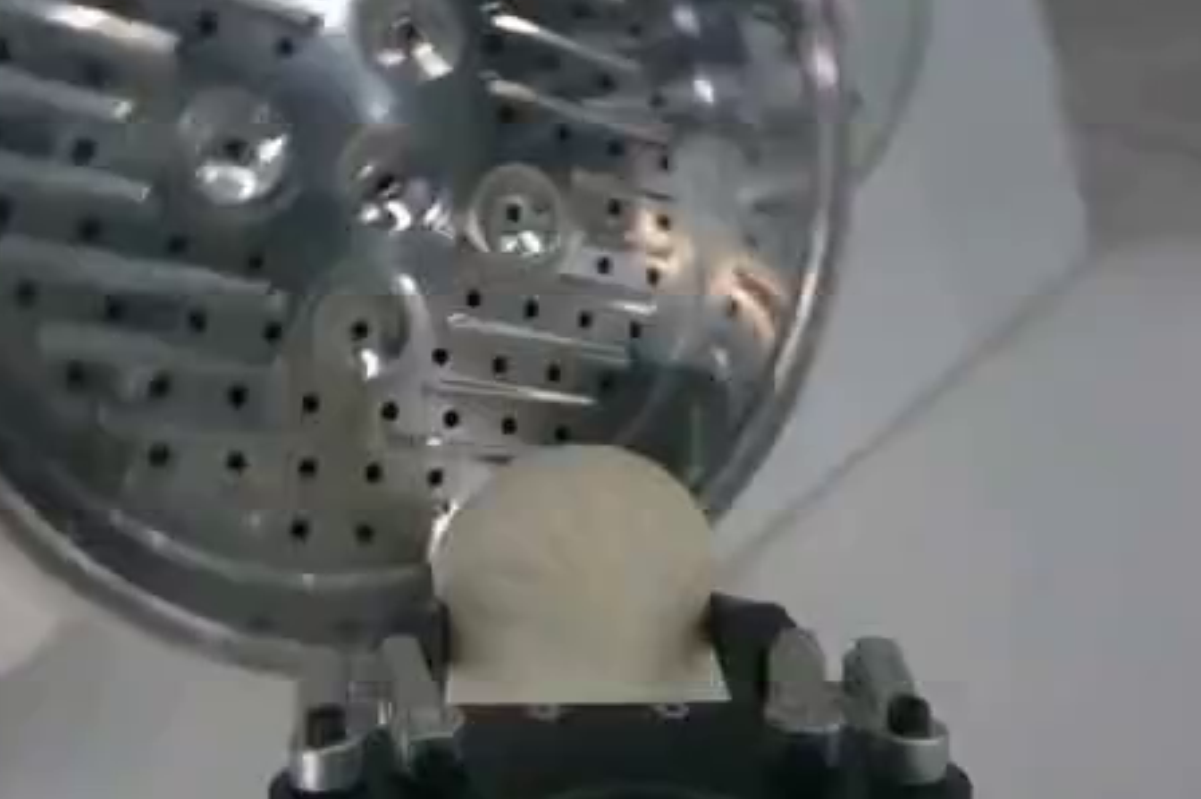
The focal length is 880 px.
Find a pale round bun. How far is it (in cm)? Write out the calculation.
Location: (572, 564)
Edges: (435, 575), (714, 575)
Apparent size = 714 − 435 = 279 px
Actual size ≈ 6.6 cm
Depth = focal length × actual size ÷ apparent size = 880 × 6.6 ÷ 279 = 20.8 cm
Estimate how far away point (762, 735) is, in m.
0.12
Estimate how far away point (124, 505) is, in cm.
28.1
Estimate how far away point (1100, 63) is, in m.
1.02
